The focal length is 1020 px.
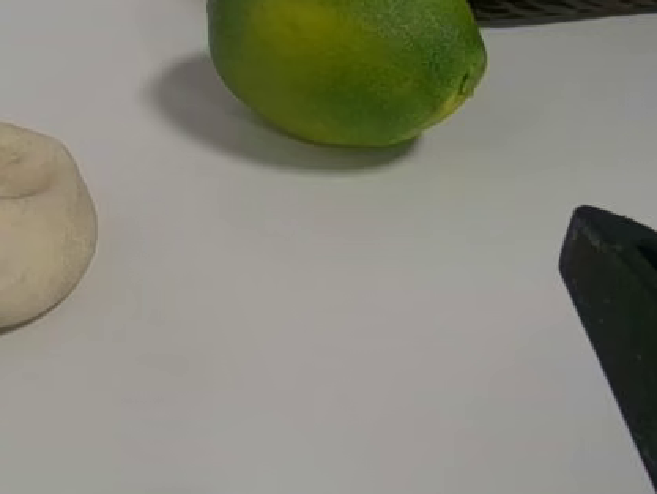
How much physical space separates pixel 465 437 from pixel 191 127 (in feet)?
0.467

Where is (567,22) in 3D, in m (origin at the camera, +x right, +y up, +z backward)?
(0.082, 0.080, -0.388)

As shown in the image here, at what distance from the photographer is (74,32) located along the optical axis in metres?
0.375

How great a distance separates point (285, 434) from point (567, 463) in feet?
0.198

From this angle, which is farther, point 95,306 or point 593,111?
point 593,111

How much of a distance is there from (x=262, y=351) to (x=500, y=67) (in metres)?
0.159

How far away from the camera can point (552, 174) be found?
1.050 ft

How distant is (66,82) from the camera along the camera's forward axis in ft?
1.140

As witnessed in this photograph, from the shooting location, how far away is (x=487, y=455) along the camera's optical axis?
23.5 centimetres

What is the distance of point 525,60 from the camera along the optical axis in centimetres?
37.0

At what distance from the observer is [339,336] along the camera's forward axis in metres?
0.260

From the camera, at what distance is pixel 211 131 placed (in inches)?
12.85

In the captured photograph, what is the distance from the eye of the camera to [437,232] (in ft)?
0.968

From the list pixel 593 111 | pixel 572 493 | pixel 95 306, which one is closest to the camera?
pixel 572 493

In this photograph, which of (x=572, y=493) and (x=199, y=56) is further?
(x=199, y=56)

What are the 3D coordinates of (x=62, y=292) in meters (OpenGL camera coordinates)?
(-0.069, -0.012, -0.255)

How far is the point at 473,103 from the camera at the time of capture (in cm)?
34.7

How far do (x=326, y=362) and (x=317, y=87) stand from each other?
8.2 centimetres

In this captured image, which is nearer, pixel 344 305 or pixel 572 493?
pixel 572 493

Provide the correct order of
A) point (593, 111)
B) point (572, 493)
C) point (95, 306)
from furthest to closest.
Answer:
point (593, 111) → point (95, 306) → point (572, 493)

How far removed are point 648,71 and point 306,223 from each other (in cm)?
14.2

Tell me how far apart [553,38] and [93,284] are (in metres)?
0.198

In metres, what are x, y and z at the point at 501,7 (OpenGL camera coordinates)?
(0.059, 0.085, -0.381)
